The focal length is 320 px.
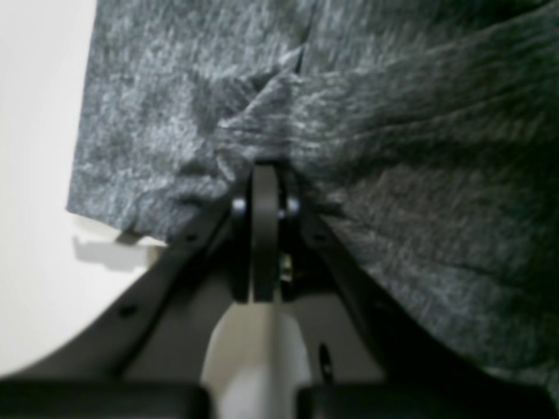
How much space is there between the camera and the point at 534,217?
12.2 centimetres

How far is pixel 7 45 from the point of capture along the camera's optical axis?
13.8cm

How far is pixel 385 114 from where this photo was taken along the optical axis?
0.378ft

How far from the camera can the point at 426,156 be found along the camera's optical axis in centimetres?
12.1

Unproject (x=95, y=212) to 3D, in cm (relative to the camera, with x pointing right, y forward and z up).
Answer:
(-9.1, 15.2, -0.2)

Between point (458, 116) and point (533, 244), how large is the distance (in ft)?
0.190

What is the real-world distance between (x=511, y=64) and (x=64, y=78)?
0.177m

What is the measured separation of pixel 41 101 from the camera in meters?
0.142

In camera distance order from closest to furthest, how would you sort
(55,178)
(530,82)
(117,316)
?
(117,316), (530,82), (55,178)

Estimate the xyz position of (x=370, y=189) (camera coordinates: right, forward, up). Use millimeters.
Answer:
(36, 129, 8)

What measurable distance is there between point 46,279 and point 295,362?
0.136 m

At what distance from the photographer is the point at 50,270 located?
15.9 centimetres

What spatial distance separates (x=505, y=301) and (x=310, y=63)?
121 mm

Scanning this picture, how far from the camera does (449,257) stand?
13.1 cm

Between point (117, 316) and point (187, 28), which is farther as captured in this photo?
point (187, 28)

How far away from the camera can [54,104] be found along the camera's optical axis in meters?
0.141

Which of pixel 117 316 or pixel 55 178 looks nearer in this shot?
pixel 117 316

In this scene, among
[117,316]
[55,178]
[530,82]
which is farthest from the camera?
[55,178]

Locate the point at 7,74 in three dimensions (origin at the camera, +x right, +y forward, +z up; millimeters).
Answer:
(-128, 141, 64)

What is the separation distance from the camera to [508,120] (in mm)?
113

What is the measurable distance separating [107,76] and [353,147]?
10.9cm

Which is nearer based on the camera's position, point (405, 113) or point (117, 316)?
point (117, 316)

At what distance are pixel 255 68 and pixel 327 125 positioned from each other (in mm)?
38
